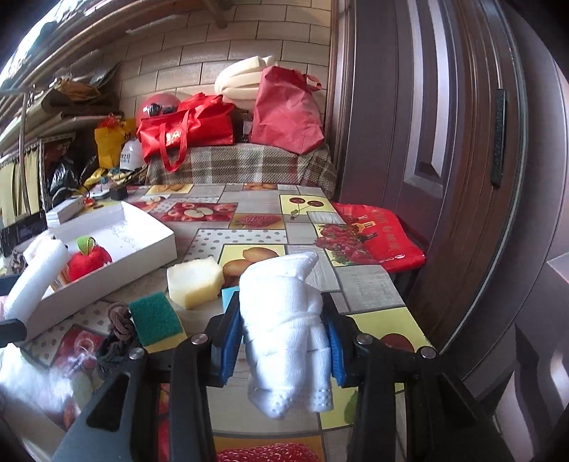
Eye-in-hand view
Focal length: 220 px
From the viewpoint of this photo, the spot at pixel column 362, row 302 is 9 inches away.
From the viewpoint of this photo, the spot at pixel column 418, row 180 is 21 inches away.
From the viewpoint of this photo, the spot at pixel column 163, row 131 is 26 inches away.
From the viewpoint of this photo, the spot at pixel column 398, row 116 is 24 inches away.
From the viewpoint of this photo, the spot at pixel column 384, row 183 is 29 inches away.
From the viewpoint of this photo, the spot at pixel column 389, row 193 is 28 inches away.
